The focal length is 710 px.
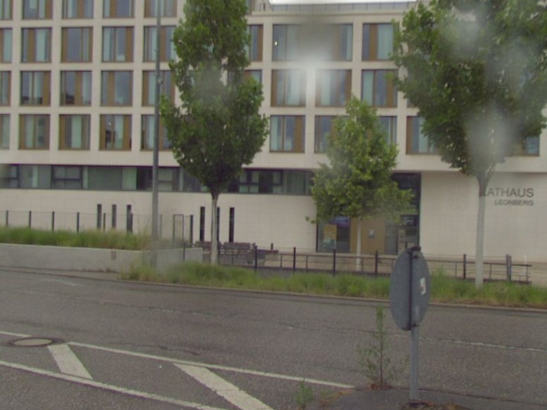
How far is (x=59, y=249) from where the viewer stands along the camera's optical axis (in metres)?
20.3

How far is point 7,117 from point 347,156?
3420 cm

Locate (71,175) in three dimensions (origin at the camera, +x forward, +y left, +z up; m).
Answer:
(53.80, 15.59, 2.25)

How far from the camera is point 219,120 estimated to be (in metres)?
17.2

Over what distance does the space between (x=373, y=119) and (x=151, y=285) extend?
15.1m

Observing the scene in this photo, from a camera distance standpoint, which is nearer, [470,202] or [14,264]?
[14,264]

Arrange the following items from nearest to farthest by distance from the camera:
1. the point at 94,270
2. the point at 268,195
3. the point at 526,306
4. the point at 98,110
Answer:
the point at 526,306
the point at 94,270
the point at 98,110
the point at 268,195

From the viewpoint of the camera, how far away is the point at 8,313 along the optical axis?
11529 millimetres

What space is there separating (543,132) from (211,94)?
7.83m

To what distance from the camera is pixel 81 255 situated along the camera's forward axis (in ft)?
65.2

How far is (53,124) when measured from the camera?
2097 inches

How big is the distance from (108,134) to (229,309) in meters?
48.2

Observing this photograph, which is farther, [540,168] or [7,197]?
[7,197]

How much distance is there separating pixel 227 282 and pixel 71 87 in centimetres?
4575

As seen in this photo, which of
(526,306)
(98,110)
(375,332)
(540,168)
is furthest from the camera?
(98,110)

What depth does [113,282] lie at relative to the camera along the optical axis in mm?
17479

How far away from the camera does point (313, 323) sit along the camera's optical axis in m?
10.6

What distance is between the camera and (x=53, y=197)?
174ft

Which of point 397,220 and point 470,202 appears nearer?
point 397,220

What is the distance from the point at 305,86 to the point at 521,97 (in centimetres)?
3746

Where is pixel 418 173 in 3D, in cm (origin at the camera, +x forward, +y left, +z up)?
(5248, -1060, 224)

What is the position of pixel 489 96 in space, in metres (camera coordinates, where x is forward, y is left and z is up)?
(14.46, -4.33, 2.12)

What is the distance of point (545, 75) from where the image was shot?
556 inches
